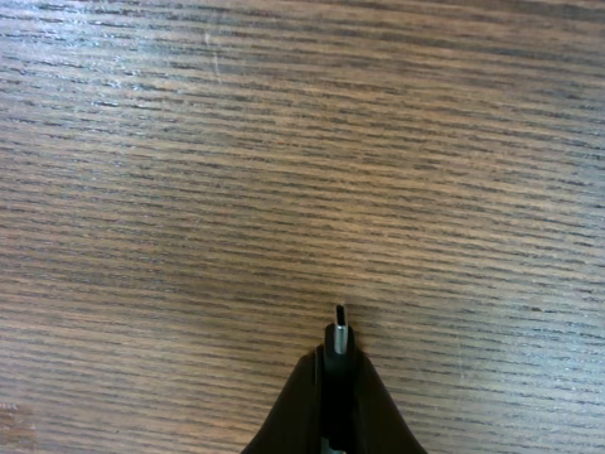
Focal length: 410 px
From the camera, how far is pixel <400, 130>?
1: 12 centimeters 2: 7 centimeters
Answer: 2
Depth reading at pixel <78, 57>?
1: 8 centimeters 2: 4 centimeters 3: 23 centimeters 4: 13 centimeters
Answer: 1
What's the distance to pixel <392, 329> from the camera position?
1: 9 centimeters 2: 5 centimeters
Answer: 1
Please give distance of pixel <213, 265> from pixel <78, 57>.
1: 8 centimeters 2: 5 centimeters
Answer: 2
